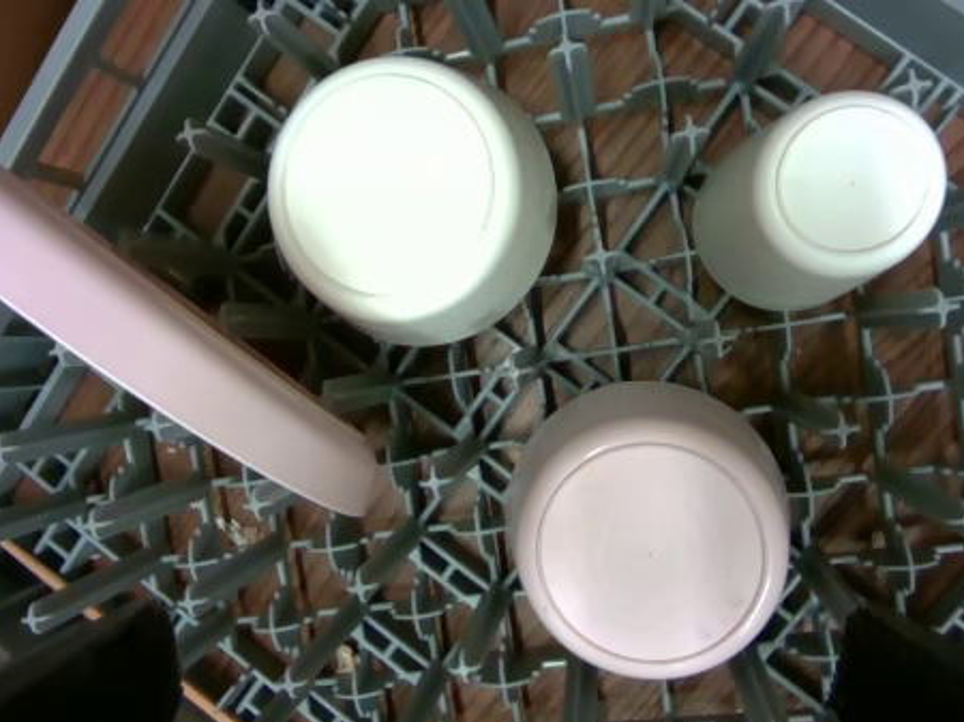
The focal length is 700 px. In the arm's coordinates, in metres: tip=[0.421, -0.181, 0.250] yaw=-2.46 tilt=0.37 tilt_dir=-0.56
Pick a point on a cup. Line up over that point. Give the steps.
Cup: at (823, 196)
Where the gripper would land: (563, 443)
Gap right in the image ≈ 0.081 m
Gap up in the image ≈ 0.084 m
Image right, in the arm's axes = (cos(yaw), sin(yaw)) = (cos(-2.46), sin(-2.46)) = (-0.777, -0.630)
Image up, in the arm's axes = (-sin(yaw), cos(yaw)) = (0.630, -0.777)
Move = gap right * image right + gap up * image up = 0.081 * (-0.777, -0.630) + 0.084 * (0.630, -0.777) = (-0.010, -0.116) m
Target = tip + move = (0.421, -0.181) + (-0.010, -0.116) = (0.411, -0.297) m
Length of the move = sqrt((-0.010)^2 + (-0.116)^2) = 0.116 m
Already lined up (within 0.02 m)? 0.116 >= 0.02, so no
